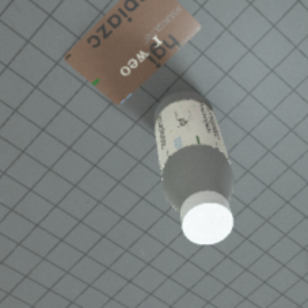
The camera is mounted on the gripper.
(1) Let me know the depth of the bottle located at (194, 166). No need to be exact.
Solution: 40 centimetres
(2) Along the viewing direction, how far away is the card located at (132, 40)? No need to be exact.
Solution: 47 centimetres
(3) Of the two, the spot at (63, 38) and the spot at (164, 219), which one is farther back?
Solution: The spot at (164, 219)
